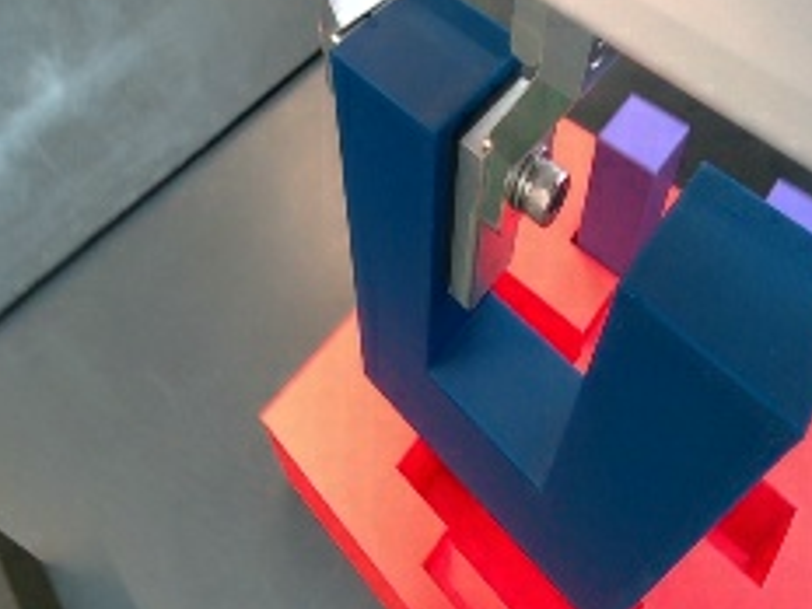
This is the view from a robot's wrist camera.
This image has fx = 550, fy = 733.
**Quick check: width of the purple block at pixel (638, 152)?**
around 3.3 centimeters

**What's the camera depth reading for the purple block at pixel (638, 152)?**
around 24.4 centimeters

